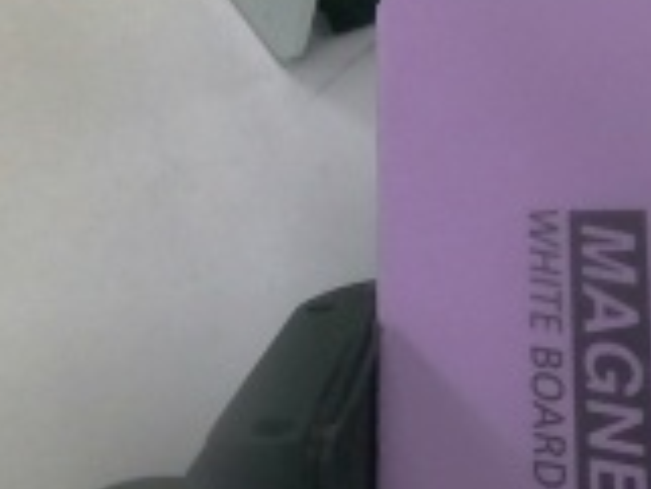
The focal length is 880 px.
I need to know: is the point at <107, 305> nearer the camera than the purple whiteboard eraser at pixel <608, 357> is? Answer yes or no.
No.
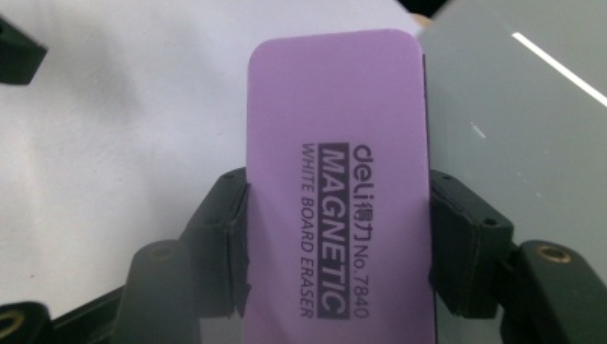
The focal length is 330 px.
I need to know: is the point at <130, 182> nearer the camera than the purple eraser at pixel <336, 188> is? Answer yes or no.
No.
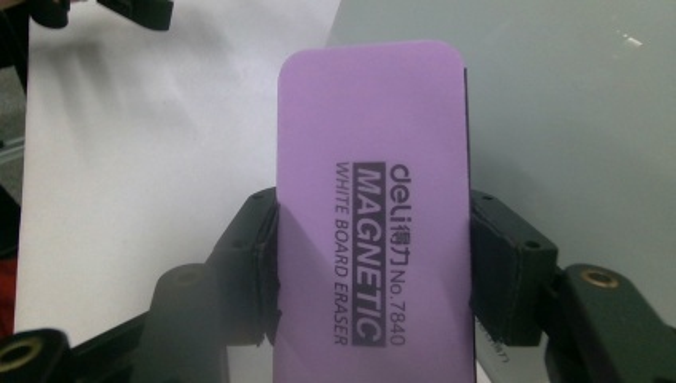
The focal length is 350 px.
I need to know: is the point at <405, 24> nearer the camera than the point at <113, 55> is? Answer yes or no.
Yes.
